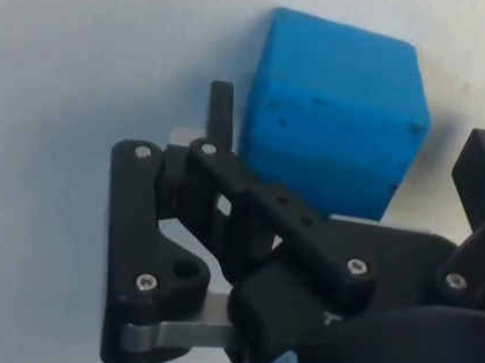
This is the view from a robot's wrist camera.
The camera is 9 inches above the table.
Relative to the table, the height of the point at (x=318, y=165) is 2 inches.
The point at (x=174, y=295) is 5 inches above the table.
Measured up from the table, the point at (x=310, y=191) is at 2 inches.
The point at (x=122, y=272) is 5 inches above the table.
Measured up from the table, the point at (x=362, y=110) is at 2 inches.
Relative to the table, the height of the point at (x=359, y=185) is 2 inches.
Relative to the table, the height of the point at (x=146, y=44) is 0 inches.
